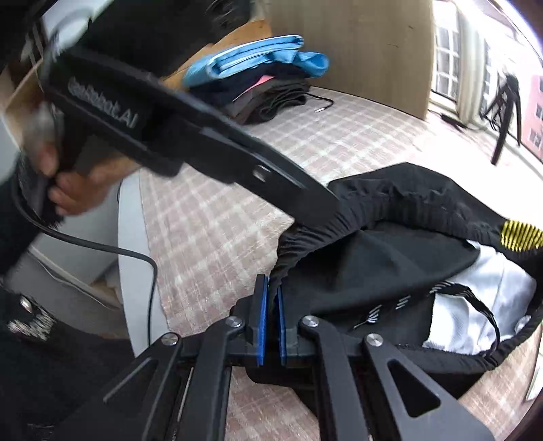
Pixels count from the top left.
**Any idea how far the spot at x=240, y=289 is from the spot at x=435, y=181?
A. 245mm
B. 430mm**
A

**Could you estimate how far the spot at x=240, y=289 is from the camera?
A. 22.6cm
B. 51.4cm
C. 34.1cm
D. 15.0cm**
A

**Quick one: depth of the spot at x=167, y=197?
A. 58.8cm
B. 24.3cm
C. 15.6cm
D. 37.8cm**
D

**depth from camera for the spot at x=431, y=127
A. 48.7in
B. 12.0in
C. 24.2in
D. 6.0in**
B

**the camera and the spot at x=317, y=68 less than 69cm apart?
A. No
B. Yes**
B

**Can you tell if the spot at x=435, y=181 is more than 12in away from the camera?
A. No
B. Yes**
A

